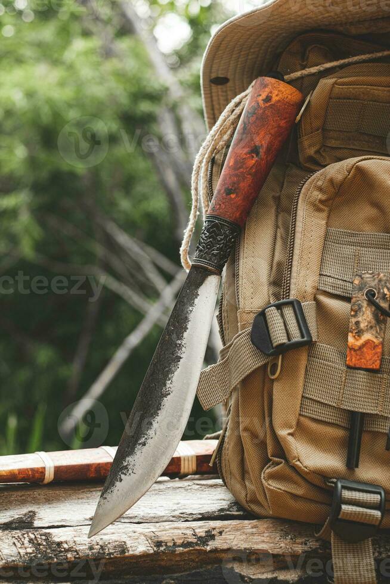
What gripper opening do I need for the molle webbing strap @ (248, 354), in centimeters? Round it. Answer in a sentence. The real-world width of the molle webbing strap @ (248, 354) is close to 2 centimeters.
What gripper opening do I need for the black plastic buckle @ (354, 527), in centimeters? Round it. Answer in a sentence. The real-world width of the black plastic buckle @ (354, 527) is close to 3 centimeters.
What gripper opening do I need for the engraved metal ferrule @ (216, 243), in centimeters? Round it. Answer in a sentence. The real-world width of the engraved metal ferrule @ (216, 243) is close to 2 centimeters.
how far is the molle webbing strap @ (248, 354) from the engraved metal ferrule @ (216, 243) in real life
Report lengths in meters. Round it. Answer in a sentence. The straight-line distance between the engraved metal ferrule @ (216, 243) and the molle webbing strap @ (248, 354) is 0.08 meters.
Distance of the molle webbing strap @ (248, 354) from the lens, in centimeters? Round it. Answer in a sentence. The depth of the molle webbing strap @ (248, 354) is 51 centimeters.
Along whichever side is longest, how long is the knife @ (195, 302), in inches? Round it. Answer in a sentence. At its longest, the knife @ (195, 302) measures roughly 12 inches.
